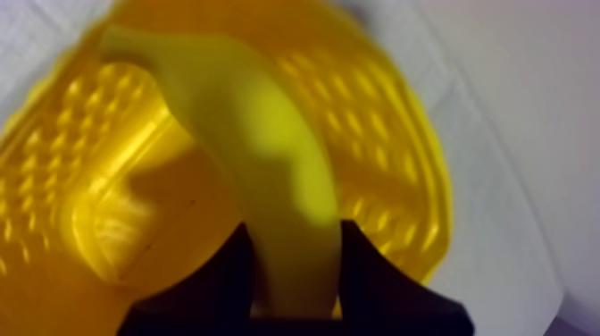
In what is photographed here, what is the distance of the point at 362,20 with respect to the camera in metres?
0.229

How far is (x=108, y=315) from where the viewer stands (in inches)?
7.32

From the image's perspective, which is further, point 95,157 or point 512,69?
point 512,69

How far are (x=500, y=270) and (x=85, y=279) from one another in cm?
40.4

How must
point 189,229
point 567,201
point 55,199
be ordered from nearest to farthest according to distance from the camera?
point 55,199 → point 189,229 → point 567,201

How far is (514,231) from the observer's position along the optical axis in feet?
1.117

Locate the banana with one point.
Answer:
(259, 152)

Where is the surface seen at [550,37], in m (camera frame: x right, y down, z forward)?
(0.161, -0.088, 0.179)

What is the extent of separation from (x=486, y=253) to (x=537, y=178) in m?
0.097

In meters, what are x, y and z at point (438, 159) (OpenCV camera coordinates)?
(0.060, -0.004, 0.153)

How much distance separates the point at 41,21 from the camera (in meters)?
0.153

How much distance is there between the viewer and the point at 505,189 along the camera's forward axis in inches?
12.53

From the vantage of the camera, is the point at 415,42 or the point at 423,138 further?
the point at 415,42

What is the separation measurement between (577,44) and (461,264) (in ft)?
0.764

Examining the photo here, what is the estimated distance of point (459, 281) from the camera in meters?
0.320

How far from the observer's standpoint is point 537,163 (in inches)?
11.59

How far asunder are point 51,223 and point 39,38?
114mm

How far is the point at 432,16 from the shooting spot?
24.6cm
